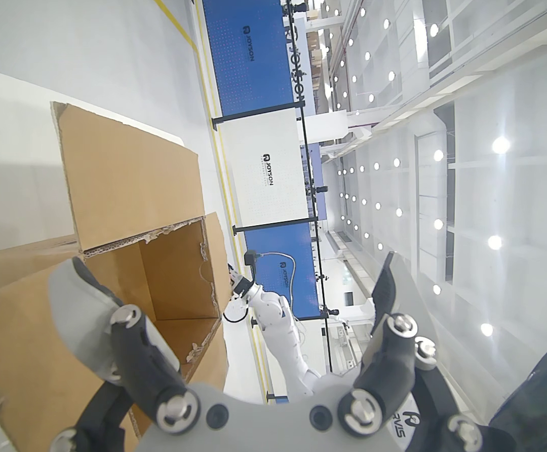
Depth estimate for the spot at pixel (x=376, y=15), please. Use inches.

220.4 in

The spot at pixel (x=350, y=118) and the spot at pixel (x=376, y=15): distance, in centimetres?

237.9 cm

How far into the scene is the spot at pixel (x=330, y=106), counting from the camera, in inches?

298.5 in

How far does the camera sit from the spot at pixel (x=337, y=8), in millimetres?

6622 mm

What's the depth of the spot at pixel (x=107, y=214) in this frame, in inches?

8.5 in

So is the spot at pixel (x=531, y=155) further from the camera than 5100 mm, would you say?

no

